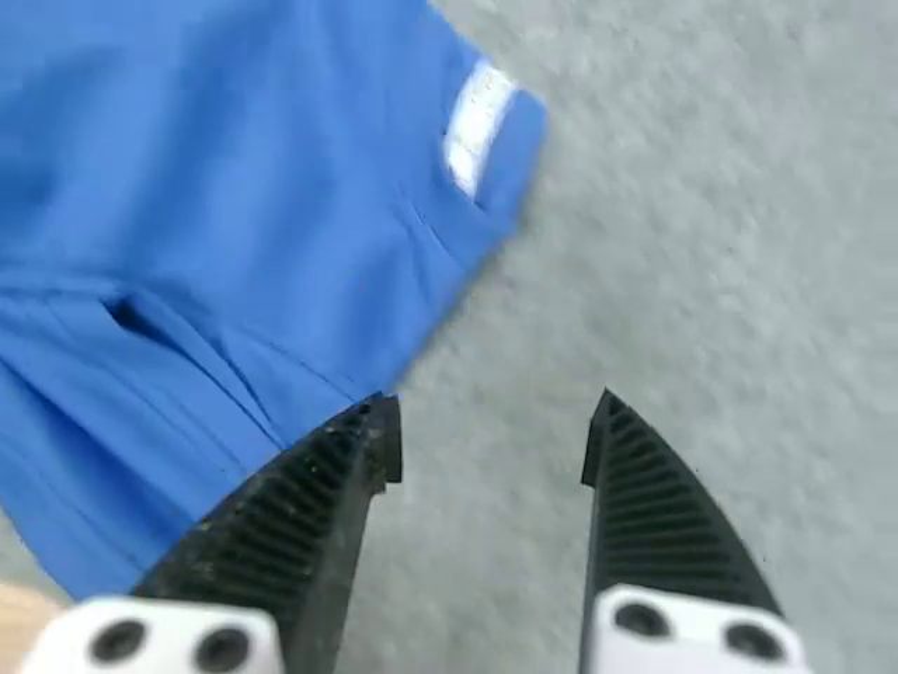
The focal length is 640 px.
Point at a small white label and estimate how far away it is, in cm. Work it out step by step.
Pixel: (476, 127)
Edge pixels: (453, 178), (497, 69)
Apparent size = √((497 - 453)² + (178 - 69)²) = 118 px
True size ≈ 4.6 cm
Distance = focal length × true size / apparent size = 640 × 4.6 / 118 = 24.9 cm
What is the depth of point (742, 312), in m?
0.290
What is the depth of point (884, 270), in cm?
32.0
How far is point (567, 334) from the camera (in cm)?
25.7
